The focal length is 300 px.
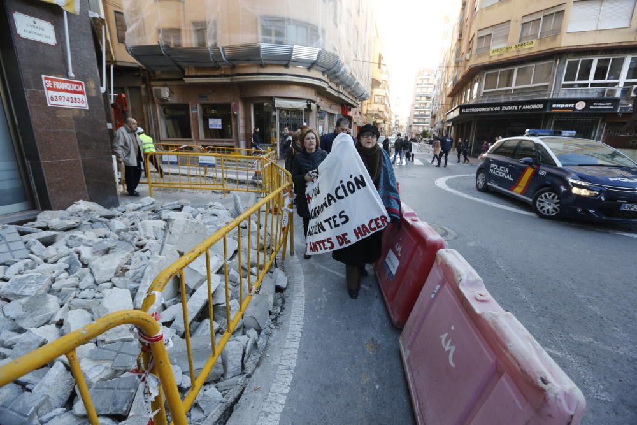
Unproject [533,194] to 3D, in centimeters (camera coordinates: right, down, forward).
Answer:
(514, -44, 719)

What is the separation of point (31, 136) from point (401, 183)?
9.81m

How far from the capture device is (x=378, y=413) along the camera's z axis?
2104 mm

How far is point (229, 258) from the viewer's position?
3941mm

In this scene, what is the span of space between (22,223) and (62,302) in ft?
10.3

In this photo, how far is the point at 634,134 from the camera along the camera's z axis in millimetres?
19125

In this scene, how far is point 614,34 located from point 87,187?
98.1 ft

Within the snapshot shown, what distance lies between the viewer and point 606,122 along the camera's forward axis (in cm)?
2103

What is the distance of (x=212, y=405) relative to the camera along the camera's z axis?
209 cm

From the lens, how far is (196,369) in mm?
2219

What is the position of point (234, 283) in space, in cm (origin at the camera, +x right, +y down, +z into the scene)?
(-96, 81, 344)

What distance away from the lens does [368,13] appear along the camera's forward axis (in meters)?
28.3

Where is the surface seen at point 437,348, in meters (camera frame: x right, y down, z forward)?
(0.78, 0.89, 1.97)

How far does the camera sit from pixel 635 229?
6.13 meters

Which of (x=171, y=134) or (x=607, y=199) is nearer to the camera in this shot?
(x=607, y=199)

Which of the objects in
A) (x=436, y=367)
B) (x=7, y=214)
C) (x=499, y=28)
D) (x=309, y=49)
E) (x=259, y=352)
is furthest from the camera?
(x=499, y=28)

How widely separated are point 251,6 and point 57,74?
40.5 feet

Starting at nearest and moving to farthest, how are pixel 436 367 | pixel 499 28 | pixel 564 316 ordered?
pixel 436 367 < pixel 564 316 < pixel 499 28

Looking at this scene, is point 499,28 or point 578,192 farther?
point 499,28

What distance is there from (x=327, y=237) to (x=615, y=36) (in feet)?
91.9

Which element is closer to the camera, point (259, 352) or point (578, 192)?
point (259, 352)

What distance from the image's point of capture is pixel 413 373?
221 centimetres

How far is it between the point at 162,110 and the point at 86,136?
47.8ft
